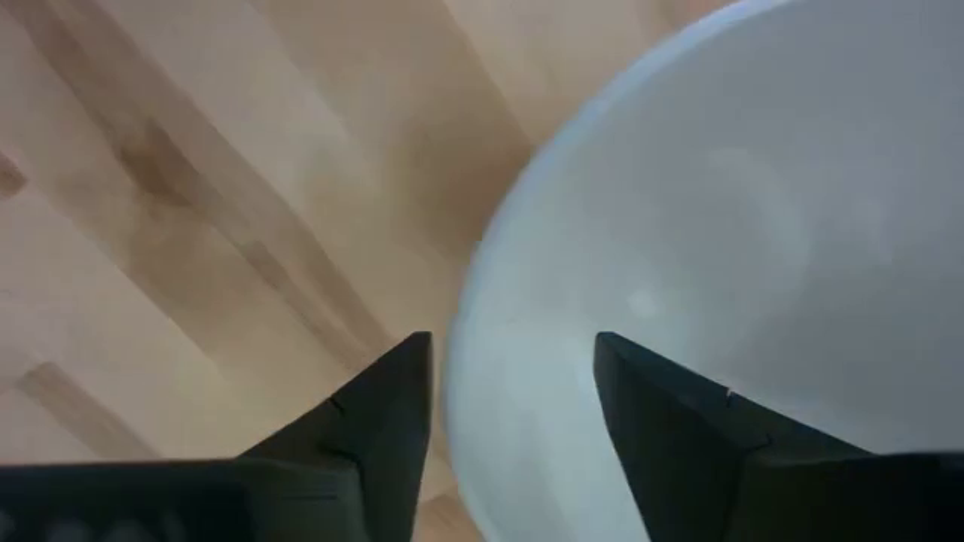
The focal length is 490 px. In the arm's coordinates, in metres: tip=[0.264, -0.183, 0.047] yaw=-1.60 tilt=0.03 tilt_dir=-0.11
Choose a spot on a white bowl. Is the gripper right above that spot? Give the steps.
White bowl: at (728, 225)
Going straight down, the gripper lands at: (512, 268)
Gap right in the image: about 0.067 m
Gap up in the image: about 0.018 m
Image right, in the arm's axes = (cos(yaw), sin(yaw)) = (cos(-1.60), sin(-1.60)) = (-0.029, -1.000)
Image up, in the arm's axes = (-sin(yaw), cos(yaw)) = (1.000, -0.029)
Move = gap right * image right + gap up * image up = 0.067 * (-0.029, -1.000) + 0.018 * (1.000, -0.029) = (0.016, -0.068) m
Target = tip + move = (0.264, -0.183) + (0.016, -0.068) = (0.280, -0.251) m
Length of the move = sqrt(0.016^2 + (-0.068)^2) = 0.070 m
Lined up (within 0.02 m)? 0.070 >= 0.02, so no
